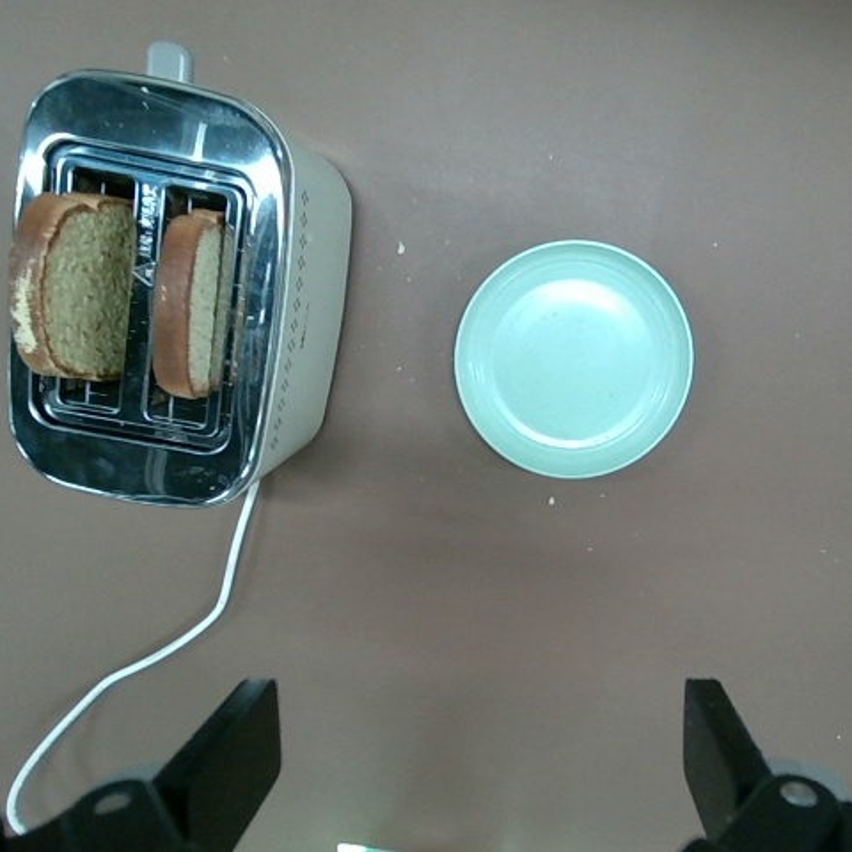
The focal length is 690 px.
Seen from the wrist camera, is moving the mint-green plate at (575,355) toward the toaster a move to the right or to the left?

left

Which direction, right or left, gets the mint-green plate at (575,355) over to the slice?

left

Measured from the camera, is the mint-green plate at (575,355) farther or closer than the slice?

farther

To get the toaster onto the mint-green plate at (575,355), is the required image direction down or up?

down

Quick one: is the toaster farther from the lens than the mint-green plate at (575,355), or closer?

closer

